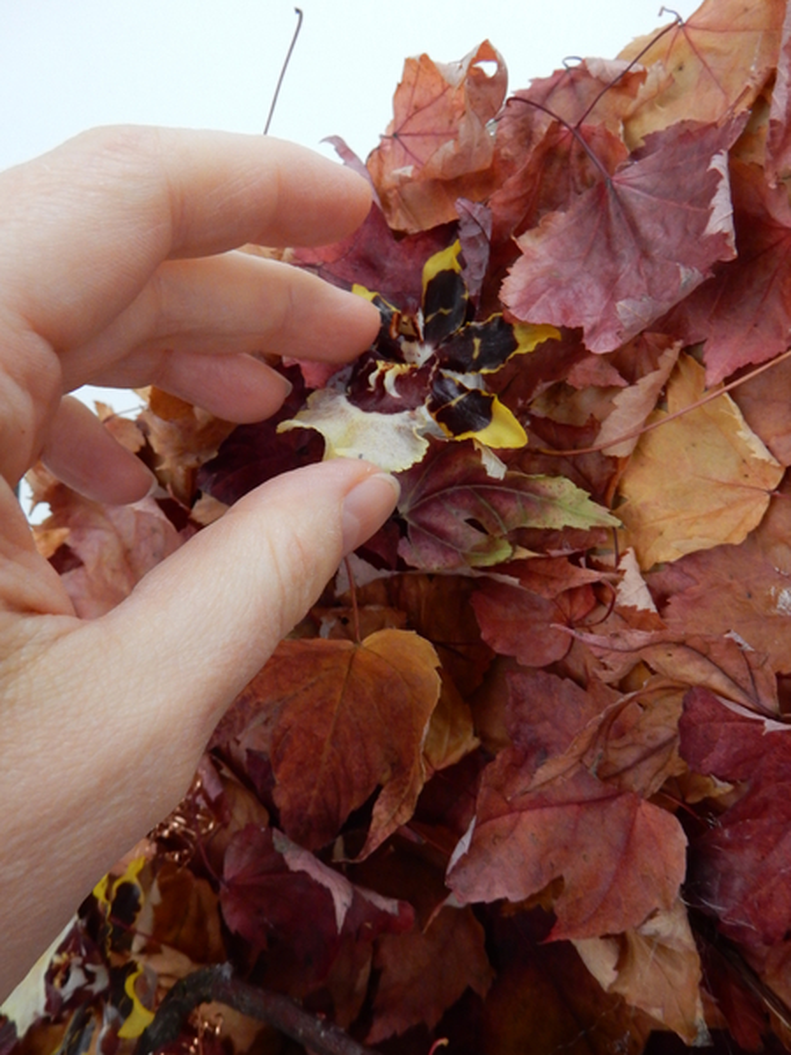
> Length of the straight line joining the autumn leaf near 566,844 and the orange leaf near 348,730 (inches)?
Close to 2.4 in.
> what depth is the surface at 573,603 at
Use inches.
About 11.8 in.
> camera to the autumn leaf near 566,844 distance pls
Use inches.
I'd estimate 11.2 in.
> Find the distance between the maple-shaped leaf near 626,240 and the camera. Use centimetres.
Depth: 29.0 cm.
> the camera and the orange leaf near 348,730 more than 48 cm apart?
nope
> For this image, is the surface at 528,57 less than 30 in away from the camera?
yep
